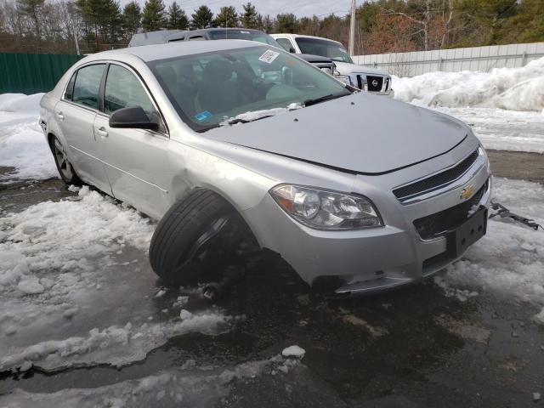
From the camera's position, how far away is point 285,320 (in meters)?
2.64

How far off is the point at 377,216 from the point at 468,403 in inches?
36.7

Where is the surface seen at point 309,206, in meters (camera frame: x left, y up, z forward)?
(-0.20, -0.01, 2.30)

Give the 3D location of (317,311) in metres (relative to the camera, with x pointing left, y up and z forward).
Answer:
(-0.28, -0.65, 2.70)

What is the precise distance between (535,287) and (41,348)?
2944mm

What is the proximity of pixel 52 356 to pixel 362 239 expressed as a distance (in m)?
1.79

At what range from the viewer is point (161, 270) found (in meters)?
2.94

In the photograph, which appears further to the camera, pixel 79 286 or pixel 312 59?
pixel 312 59

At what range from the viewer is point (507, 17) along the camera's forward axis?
32375mm

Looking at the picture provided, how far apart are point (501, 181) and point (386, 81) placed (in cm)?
520

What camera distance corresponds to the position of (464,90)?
12.9m

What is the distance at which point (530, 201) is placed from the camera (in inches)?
171

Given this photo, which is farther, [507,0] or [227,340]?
[507,0]

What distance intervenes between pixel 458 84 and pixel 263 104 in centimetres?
1229

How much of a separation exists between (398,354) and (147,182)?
218cm

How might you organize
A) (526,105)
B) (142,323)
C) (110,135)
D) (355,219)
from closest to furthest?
(355,219) < (142,323) < (110,135) < (526,105)

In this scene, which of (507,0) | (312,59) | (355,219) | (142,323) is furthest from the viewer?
(507,0)

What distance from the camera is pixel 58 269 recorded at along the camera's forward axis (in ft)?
11.0

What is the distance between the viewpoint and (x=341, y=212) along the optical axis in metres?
2.28

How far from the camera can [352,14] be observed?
25953mm

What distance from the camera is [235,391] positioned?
2.13m

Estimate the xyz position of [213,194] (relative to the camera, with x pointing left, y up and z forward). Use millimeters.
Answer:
(361, 61, 2754)

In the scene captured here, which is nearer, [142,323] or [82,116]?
[142,323]
